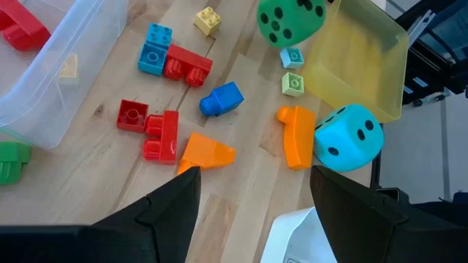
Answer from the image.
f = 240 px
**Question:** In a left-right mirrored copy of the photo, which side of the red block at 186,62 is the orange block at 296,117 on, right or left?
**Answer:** Left

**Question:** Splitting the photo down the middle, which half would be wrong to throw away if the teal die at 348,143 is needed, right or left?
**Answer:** Right

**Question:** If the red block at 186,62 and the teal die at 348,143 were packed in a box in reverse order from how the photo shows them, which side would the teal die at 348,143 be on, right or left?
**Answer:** Left

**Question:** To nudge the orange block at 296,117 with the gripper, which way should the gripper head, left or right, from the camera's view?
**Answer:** Right

